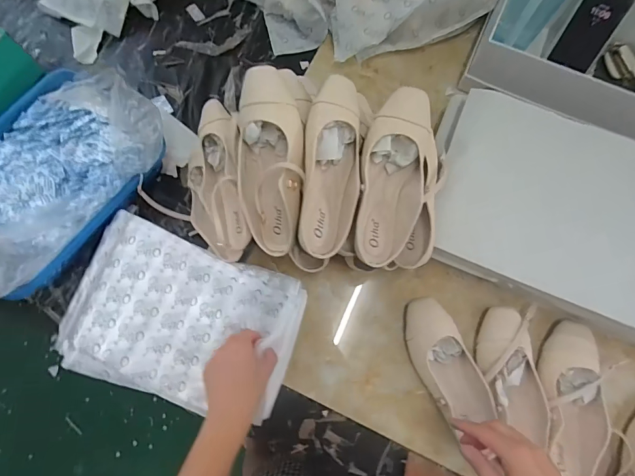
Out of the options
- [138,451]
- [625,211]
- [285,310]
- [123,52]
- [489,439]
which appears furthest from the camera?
[138,451]

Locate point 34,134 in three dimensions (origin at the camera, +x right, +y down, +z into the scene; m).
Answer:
(-0.432, -0.158, 0.586)

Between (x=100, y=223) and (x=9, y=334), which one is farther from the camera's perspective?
(x=9, y=334)

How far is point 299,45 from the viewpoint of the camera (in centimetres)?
70.3

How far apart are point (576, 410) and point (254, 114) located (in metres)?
0.62

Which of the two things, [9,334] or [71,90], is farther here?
[9,334]

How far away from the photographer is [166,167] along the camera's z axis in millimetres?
655

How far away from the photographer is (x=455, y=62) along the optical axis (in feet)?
2.28

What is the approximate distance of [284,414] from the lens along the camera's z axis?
577 mm

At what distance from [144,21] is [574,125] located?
774 mm

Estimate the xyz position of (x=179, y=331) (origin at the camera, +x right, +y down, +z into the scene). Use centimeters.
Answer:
(-20.1, 13.6, 55.9)

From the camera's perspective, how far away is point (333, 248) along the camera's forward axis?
0.49 meters

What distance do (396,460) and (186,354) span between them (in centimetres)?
34.6

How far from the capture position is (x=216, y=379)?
477 millimetres

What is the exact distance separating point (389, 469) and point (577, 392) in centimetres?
29.7

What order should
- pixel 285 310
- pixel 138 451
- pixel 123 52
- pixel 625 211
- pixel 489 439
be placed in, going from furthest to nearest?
pixel 138 451 → pixel 123 52 → pixel 625 211 → pixel 285 310 → pixel 489 439

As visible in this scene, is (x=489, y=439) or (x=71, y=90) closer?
(x=489, y=439)

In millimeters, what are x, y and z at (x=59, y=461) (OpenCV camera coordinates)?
(-825, 712, 1218)

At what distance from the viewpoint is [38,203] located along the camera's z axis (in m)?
0.60

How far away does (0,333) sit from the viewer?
49.39 inches

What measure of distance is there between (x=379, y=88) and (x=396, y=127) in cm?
23.1

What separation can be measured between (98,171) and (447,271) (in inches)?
21.68

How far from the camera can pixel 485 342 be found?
575 millimetres
